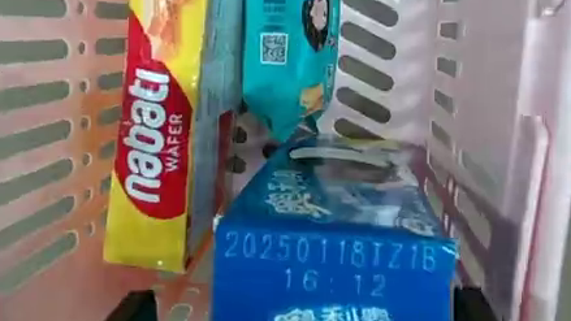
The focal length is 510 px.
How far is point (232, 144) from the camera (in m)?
0.280
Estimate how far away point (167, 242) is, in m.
0.209
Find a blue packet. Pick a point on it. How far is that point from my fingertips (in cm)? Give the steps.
Where the fingertips would meet: at (309, 291), depth ~ 15.6 cm
Blue packet: at (337, 259), depth ~ 11.8 cm
Forward = object depth - fingertip depth = 11.8 - 15.6 = -3.8 cm
Right of the fingertips ~ 0.9 cm
Down from the fingertips ~ -2.1 cm
Total distance = sqrt(forward**2 + right**2 + down**2) = sqrt((-3.8)**2 + 0.9**2 + (-2.1)**2) = 4.4 cm
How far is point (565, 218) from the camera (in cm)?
13.8
